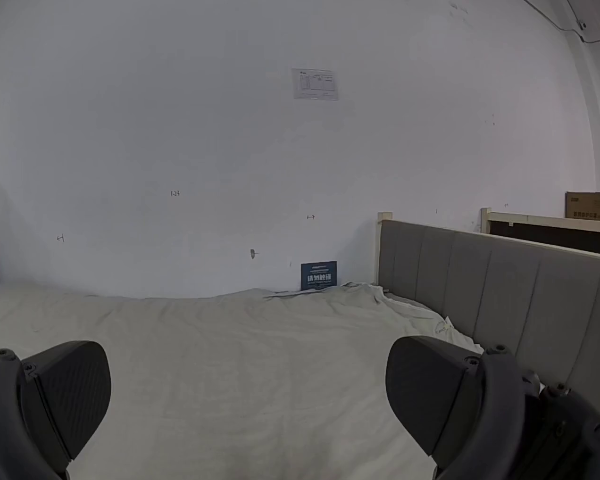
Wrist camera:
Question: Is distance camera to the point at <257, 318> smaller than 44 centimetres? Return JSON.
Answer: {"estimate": false}

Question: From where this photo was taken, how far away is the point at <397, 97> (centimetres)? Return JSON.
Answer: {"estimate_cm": 125.5}

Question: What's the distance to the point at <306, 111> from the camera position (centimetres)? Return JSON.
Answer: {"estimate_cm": 115.7}

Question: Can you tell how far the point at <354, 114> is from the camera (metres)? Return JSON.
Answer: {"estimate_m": 1.214}

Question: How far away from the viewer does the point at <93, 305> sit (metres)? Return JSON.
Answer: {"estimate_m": 0.866}

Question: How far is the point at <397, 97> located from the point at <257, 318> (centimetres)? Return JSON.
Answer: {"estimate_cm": 127.4}

